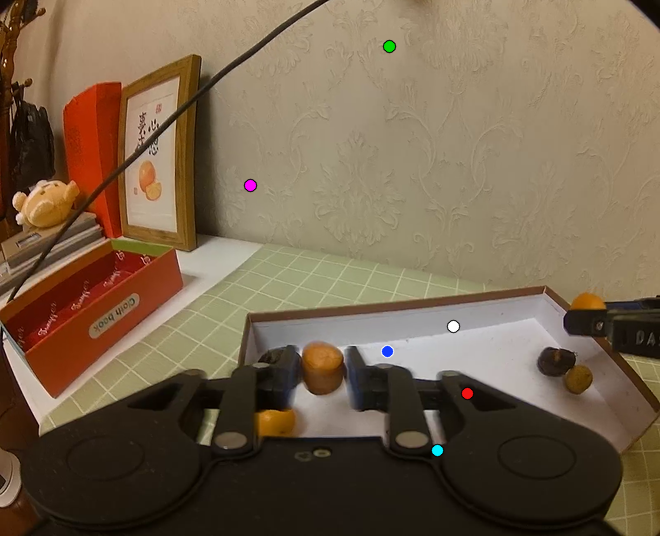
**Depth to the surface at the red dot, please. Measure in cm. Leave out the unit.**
8.4

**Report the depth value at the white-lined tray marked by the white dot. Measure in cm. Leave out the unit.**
29.7

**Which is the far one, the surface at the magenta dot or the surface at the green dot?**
surface at the magenta dot

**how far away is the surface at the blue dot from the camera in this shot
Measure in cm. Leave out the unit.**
28.2

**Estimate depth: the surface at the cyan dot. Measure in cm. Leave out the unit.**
5.7

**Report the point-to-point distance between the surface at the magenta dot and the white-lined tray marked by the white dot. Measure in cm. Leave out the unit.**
39.2

